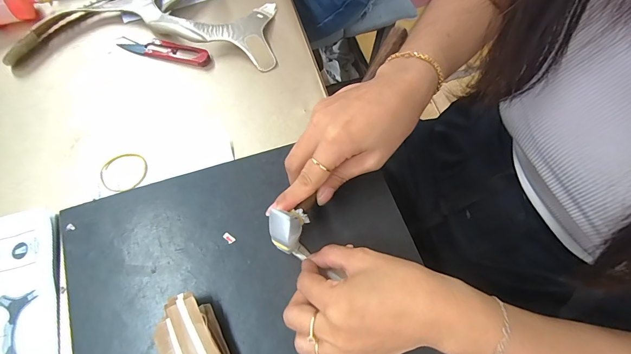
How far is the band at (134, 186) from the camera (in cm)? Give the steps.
Opposite edges: (99, 172), (147, 172)
True size ~ 5.0 cm
Apparent size = 147 - 99 = 48 px
Focal length ~ 330 px
Distance = focal length * true size / apparent size = 330 * 5.0 / 48 = 34.4 cm
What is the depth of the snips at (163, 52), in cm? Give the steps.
Opposite edges: (116, 43), (210, 62)
True size ~ 11.8 cm
Apparent size = sqrt((210 - 116)**2 + (62 - 43)**2) = 96 px
Distance = focal length * true size / apparent size = 330 * 11.8 / 96 = 40.6 cm
